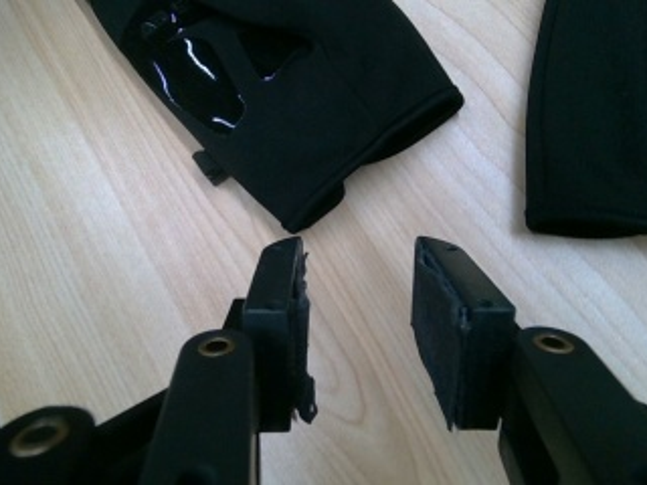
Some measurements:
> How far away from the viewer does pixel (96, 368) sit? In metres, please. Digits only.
0.167
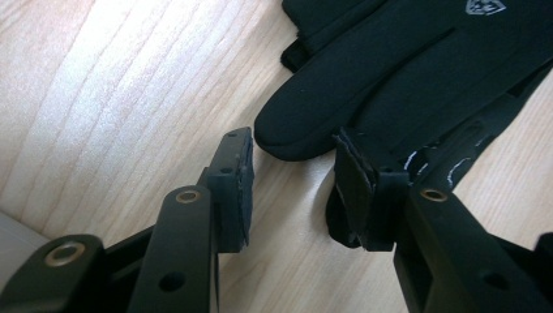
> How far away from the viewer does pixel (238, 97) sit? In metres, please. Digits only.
0.123
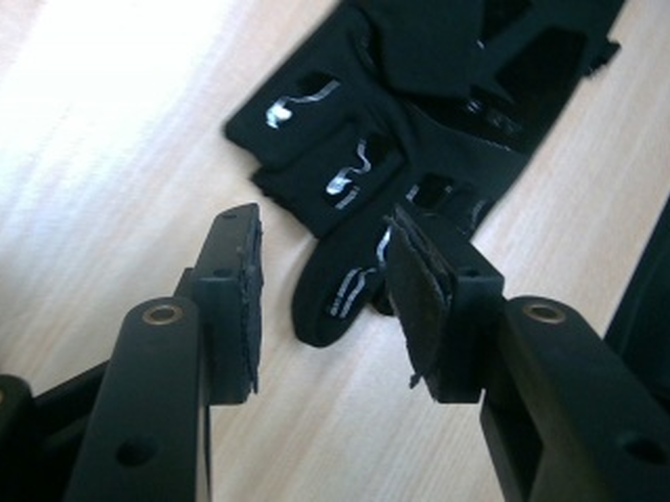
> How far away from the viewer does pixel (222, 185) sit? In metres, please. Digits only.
0.163
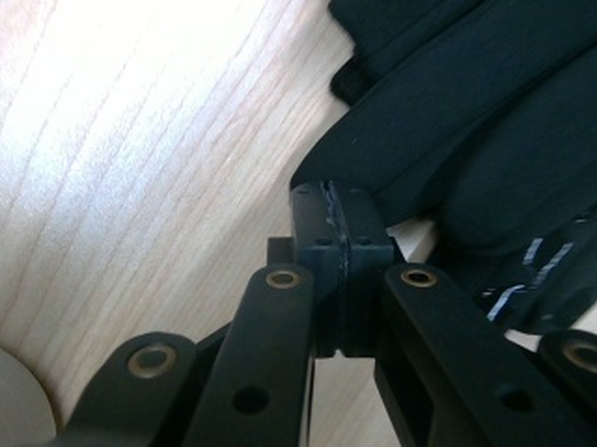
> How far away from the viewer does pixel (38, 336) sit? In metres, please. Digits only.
0.112
